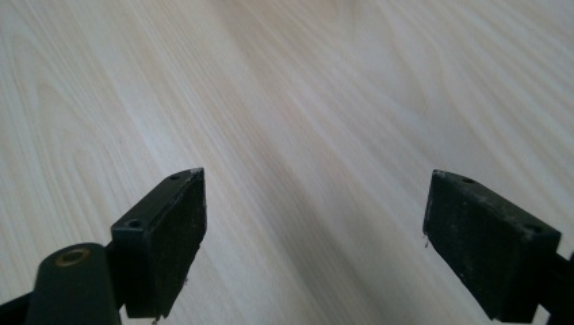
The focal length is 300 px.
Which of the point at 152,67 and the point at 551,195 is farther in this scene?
the point at 152,67

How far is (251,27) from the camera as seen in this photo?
173 millimetres

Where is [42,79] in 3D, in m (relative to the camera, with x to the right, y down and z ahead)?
(-0.150, -0.051, 0.179)

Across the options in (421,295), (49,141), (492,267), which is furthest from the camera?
(49,141)

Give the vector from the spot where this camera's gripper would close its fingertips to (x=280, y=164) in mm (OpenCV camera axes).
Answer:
(-12, -5, 44)

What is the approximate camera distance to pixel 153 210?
0.069 meters

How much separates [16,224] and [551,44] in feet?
1.005

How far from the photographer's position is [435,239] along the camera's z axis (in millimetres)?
91

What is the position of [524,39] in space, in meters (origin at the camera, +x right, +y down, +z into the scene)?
(0.128, -0.066, 0.158)

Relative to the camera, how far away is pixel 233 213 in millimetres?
154

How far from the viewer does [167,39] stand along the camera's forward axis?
0.581ft

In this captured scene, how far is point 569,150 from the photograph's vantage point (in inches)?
5.74

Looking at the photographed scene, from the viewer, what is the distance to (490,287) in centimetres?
7.0

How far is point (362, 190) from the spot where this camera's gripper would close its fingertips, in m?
0.050

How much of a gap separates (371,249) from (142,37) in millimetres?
180

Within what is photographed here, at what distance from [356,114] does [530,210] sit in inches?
3.78

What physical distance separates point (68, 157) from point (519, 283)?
20.6 cm

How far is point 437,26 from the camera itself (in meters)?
0.163

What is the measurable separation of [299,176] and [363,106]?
0.168 ft

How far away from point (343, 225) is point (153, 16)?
168 mm

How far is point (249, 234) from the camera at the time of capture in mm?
151

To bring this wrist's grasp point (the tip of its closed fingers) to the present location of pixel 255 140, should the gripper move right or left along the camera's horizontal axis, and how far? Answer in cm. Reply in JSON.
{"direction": "left", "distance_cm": 2.6}

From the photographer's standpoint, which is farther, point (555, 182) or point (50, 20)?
point (50, 20)

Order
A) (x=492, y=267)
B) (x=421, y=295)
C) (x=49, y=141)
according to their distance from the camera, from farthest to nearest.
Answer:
(x=49, y=141)
(x=421, y=295)
(x=492, y=267)

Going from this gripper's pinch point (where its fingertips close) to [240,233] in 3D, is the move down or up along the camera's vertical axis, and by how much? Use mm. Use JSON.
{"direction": "down", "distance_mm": 30}

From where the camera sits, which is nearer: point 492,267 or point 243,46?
point 492,267

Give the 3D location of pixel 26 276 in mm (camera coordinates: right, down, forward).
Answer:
(-138, 61, 155)
